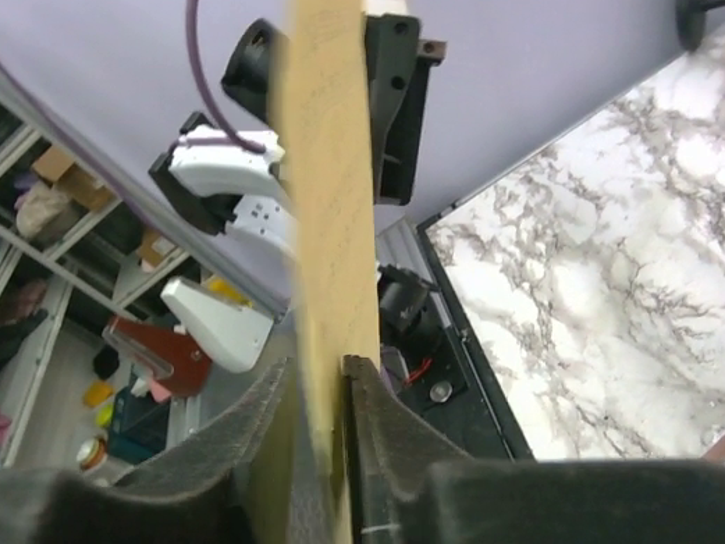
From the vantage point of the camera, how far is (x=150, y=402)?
224.3 cm

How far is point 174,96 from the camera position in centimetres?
75.8

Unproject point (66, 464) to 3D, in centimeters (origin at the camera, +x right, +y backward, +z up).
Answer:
(-136.2, -240.7, -88.1)

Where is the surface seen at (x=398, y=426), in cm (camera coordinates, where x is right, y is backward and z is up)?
(0.6, -9.2, -2.6)

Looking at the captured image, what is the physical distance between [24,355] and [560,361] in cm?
242.4

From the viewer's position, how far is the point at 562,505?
0.032 meters

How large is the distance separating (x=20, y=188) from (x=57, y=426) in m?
1.118

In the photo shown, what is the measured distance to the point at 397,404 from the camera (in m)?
0.103

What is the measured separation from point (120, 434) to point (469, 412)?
79.85 inches

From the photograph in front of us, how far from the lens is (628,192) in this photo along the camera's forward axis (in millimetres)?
729

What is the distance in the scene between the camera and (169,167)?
1.913 feet

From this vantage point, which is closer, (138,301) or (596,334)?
(596,334)

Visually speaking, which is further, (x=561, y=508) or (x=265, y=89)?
(x=265, y=89)

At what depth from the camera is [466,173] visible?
3.093 feet

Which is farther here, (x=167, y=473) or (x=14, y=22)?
(x=14, y=22)

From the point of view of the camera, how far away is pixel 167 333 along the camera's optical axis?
1004 millimetres

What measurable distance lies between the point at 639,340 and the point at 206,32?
2.150 ft

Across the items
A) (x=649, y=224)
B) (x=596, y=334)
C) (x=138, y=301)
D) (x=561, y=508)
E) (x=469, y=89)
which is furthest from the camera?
(x=138, y=301)

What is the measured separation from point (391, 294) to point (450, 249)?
230 millimetres

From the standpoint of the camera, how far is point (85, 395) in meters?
2.750

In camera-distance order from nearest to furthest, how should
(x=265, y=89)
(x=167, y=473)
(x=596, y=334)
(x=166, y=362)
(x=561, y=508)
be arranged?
1. (x=561, y=508)
2. (x=167, y=473)
3. (x=265, y=89)
4. (x=596, y=334)
5. (x=166, y=362)

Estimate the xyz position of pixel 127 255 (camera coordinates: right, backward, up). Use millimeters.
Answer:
(-1206, -2754, 85)

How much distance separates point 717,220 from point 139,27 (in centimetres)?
74.0
